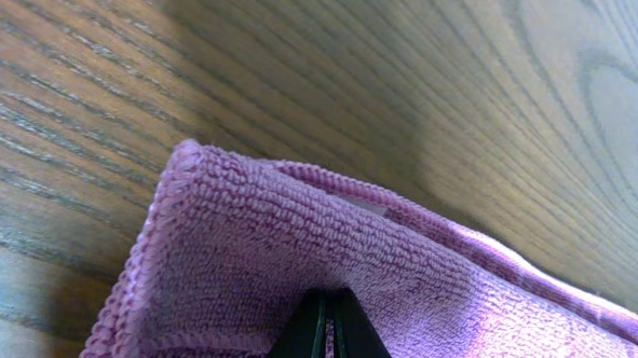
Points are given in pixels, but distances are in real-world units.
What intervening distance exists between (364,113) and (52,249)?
91mm

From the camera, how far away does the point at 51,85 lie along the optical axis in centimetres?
7.5

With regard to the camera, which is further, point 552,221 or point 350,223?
point 552,221

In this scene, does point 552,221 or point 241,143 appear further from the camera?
point 552,221

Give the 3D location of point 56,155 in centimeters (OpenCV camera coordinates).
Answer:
(-5.6, -0.5, 7.6)

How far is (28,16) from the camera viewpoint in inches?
2.90

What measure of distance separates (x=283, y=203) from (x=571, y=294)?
0.179 meters

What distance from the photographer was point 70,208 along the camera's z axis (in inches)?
3.04

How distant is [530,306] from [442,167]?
6.7cm

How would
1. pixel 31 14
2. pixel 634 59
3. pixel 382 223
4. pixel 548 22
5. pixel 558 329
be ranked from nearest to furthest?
pixel 31 14
pixel 382 223
pixel 558 329
pixel 548 22
pixel 634 59

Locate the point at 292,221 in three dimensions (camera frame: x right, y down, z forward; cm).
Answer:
(-0.6, 1.0, 8.2)

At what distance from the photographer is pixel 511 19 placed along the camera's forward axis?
0.157 m

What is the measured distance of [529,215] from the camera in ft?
0.545

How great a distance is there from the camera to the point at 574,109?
18.7cm

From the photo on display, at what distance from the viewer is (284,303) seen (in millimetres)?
91

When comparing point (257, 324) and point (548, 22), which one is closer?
point (257, 324)

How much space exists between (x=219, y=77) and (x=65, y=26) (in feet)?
0.110

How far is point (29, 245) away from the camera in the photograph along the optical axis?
0.242 feet

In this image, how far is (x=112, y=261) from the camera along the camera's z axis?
81 millimetres

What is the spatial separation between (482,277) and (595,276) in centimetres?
13.6

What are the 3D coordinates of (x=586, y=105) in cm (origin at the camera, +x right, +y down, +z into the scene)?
(15.2, -4.2, 19.4)

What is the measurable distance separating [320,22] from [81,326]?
0.101m

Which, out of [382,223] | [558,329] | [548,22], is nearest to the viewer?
[382,223]
